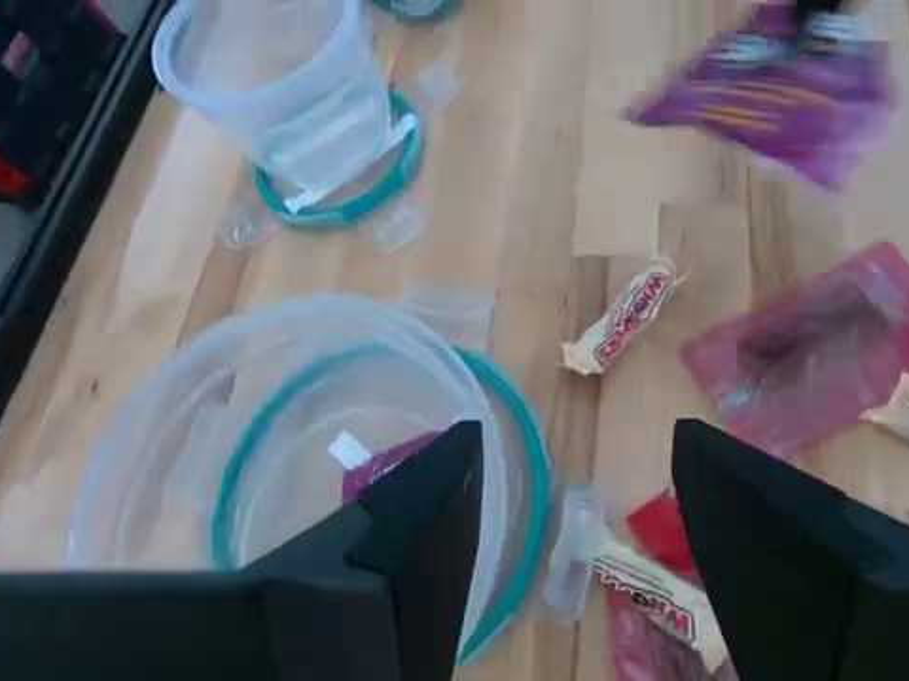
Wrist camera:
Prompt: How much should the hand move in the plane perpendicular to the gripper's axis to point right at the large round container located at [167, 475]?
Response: 0.201m to the left, then 0.119m down.

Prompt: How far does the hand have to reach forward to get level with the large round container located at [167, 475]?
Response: 0.180m.

